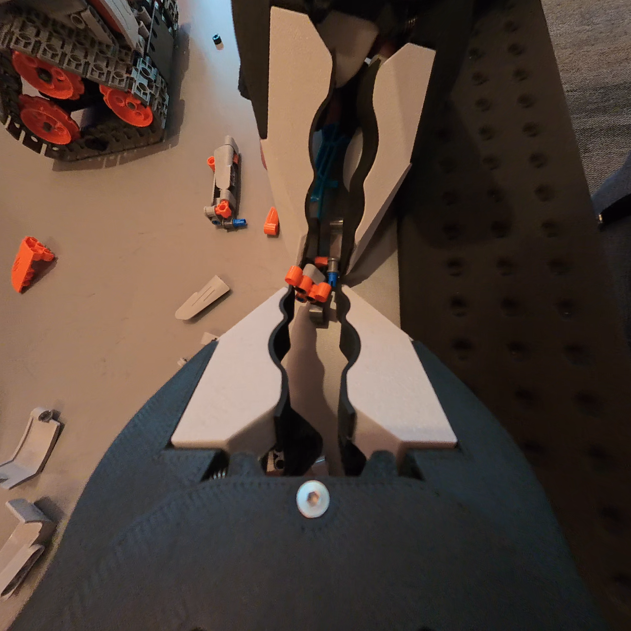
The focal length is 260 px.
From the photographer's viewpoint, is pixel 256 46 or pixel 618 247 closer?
pixel 256 46

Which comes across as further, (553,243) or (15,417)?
(15,417)

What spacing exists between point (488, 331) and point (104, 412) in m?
0.234

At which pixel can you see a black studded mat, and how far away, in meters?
(512, 273), 0.134 meters

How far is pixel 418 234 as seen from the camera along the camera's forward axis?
0.149 metres

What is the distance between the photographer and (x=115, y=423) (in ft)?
0.561

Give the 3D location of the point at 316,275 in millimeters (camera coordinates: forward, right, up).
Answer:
(145, 1, 22)

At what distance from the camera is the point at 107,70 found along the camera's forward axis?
18.7 centimetres

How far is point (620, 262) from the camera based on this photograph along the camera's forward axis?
6.10 inches

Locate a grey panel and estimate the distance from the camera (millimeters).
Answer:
[203,297], 176 millimeters

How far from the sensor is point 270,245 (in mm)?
186

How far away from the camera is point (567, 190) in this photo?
14.0 centimetres

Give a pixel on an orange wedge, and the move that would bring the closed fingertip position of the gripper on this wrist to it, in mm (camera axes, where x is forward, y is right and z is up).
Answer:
(29, 266), offset (52, -220, 22)

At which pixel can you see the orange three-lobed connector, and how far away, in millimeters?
[309, 283], 141 millimeters

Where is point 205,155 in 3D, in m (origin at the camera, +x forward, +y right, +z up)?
(0.219, -0.091, 0.132)

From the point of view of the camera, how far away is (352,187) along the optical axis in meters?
0.137

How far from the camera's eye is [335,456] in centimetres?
14.5

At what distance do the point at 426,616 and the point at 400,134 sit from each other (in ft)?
0.499

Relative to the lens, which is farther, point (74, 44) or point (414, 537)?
point (74, 44)

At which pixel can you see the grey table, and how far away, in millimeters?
(119,324), 190 millimeters

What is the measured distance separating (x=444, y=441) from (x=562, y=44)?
1816mm

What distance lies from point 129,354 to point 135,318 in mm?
25
